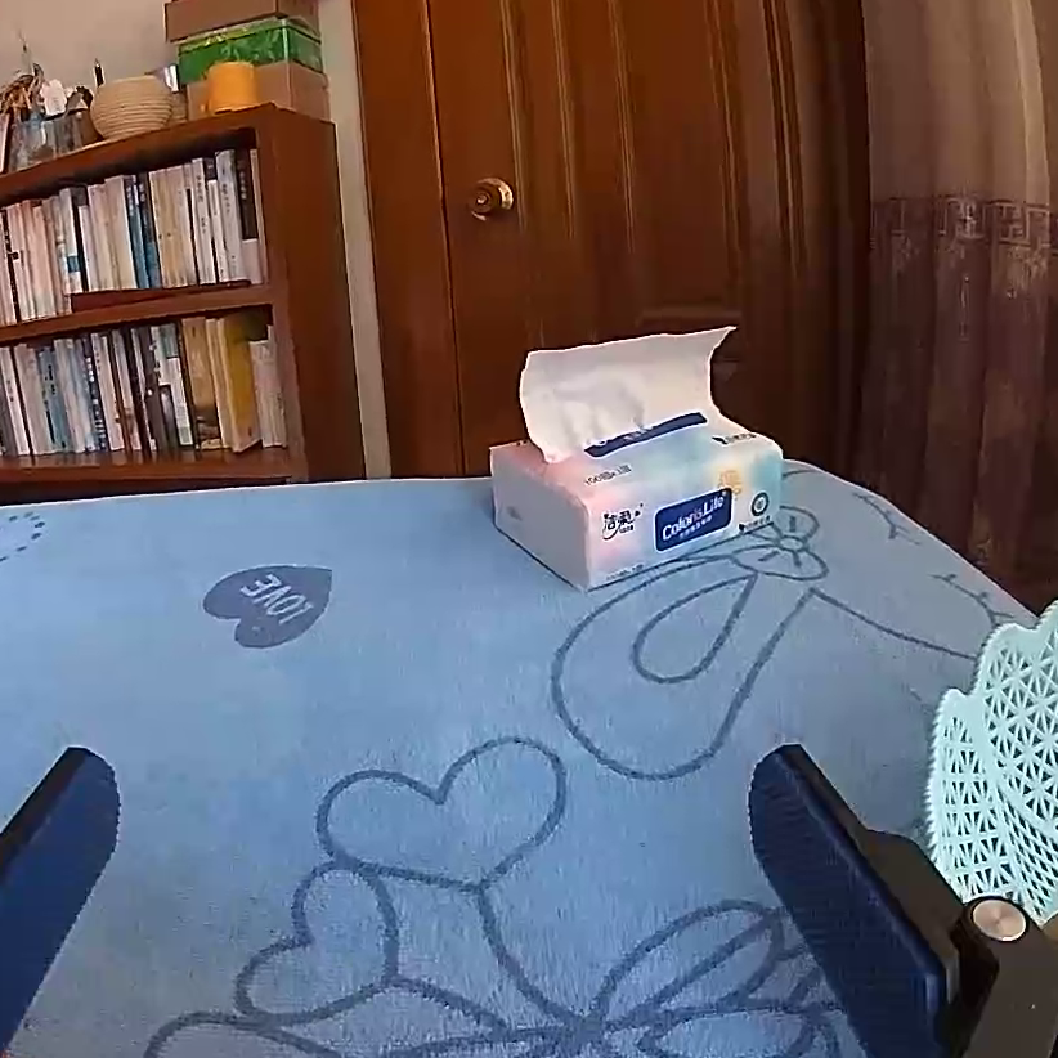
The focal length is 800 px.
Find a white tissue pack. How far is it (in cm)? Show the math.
Position in the image: (635, 509)
Opposite edges: (618, 342), (649, 566)
Span in pixels = √((649 - 618)² + (566 - 342)²) = 226 px
Physical span ≈ 10.8 cm
Distance from the camera = focal length · physical span / span in pixels = 800 · 10.8 / 226 = 38.2 cm
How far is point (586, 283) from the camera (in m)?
1.201
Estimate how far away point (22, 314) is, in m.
1.272
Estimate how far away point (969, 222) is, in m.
0.671
